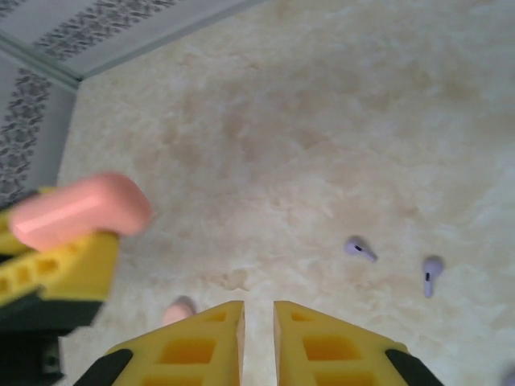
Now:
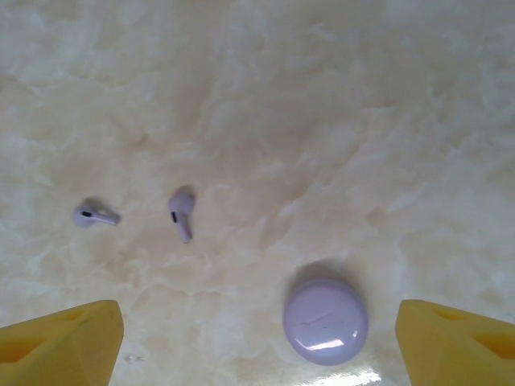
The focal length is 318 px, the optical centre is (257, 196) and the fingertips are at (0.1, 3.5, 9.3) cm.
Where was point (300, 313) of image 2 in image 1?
out of view
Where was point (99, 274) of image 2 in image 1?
[348, 289]
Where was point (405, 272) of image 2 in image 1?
out of view
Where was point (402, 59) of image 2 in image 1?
out of view
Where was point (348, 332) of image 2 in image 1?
out of view
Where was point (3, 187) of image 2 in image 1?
[297, 206]
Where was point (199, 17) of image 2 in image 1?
[490, 135]
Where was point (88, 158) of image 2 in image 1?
[365, 209]
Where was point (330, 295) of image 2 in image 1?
out of view
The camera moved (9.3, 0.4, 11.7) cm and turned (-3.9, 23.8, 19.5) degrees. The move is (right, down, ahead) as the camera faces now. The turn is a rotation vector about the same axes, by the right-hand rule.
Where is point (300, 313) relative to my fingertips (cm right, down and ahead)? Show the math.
Match in image 1: out of view, so can't triangulate
Depth ≈ 18.6 cm
Right of the camera = (x - centre x) · depth / focal length = (300 - 257) · 18.6 / 318 = 2.5 cm
Down from the camera = (y - centre y) · depth / focal length = (313 - 196) · 18.6 / 318 = 6.8 cm
Offset = (right, down, depth) - fingertips = (2.5, 6.8, 18.6) - (0.1, 3.5, 9.3) = (2.4, 3.3, 9.3) cm
Would the fingertips close on that exact spot? no
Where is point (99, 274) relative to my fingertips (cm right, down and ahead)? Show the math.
Match in image 1: (348, 289)
Lens distortion: small
With the camera's turn undone = (348, 289) rotated by (3.9, -23.8, -19.5) degrees = (236, 251)
Disparity in x = 236 - 99 = 137 px
Pixels from centre = 236 - 257 = -21 px
Depth = (focal length · move right - pixels from centre · move ahead) / disparity = (318 · 9.3 - (-21) · 11.7) / 137 = (2957.4 - (-245.7)) / 137 = 3203.1 / 137 = 23.4 cm
Right of the camera ≈ -11.8 cm
Down from the camera ≈ 5.8 cm
Offset = (right, down, depth) - fingertips = (-11.8, 5.8, 23.4) - (0.1, 3.5, 9.3) = (-11.9, 2.3, 14.1) cm
Would the fingertips close on that exact spot? no
